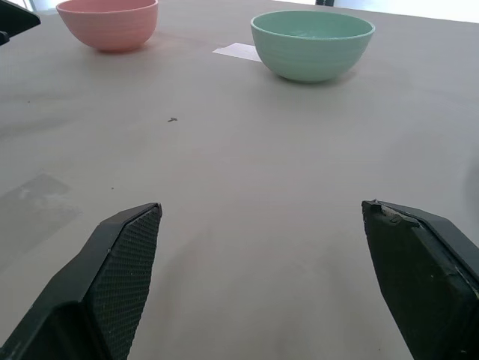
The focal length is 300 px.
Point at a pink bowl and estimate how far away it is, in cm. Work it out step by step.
Location: (108, 22)
Opposite edges: (66, 26), (156, 26)
Apparent size = 156 - 66 = 90 px
Actual size ≈ 11.0 cm
Depth = focal length · actual size / apparent size = 300 · 11.0 / 90 = 36.7 cm
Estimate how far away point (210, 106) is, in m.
0.276
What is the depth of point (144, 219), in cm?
8.8
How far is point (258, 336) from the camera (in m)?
0.113
